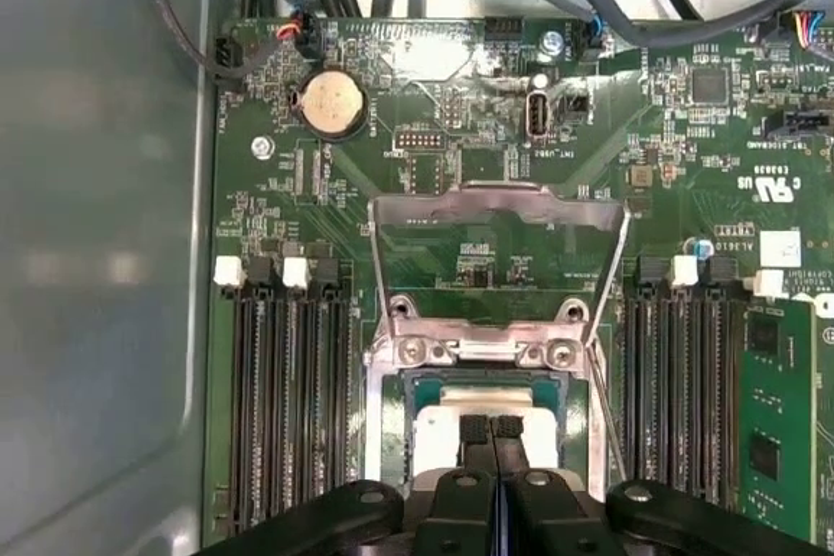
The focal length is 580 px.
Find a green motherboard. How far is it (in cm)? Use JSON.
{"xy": [761, 354], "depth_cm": 16.5}
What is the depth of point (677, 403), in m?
0.178
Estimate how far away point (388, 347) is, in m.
0.180
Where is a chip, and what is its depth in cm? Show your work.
Pixel: (710, 80)
Edges: (691, 86), (727, 86)
Apparent size = 727 - 691 = 36 px
Real size ~ 1.2 cm
Depth = focal length * real size / apparent size = 580 * 1.2 / 36 = 19.3 cm
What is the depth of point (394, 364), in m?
0.179
